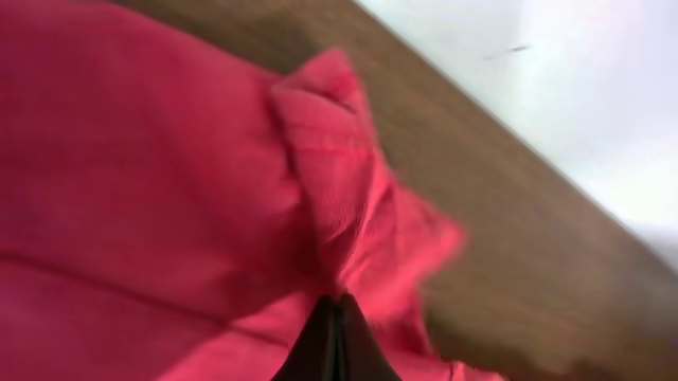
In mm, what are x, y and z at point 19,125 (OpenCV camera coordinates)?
(-76, -16, 81)

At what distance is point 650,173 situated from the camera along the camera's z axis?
0.627 feet

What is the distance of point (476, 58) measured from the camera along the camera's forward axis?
152mm

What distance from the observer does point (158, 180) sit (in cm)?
9.6

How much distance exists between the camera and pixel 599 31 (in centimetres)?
12.3

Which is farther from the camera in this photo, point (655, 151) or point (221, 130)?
point (655, 151)

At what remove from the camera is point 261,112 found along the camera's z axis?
114 mm

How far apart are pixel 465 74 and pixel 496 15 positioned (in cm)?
3.6

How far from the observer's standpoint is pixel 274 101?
11.6cm

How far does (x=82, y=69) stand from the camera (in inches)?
3.50

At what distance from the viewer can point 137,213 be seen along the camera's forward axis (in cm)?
9.3

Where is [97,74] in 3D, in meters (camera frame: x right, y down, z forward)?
(-0.065, -0.031, 0.091)

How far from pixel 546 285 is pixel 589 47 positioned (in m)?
0.130

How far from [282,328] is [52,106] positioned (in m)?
0.088

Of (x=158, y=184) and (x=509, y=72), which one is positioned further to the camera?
(x=509, y=72)

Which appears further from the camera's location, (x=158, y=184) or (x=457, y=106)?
(x=457, y=106)

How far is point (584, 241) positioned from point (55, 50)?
0.927 ft
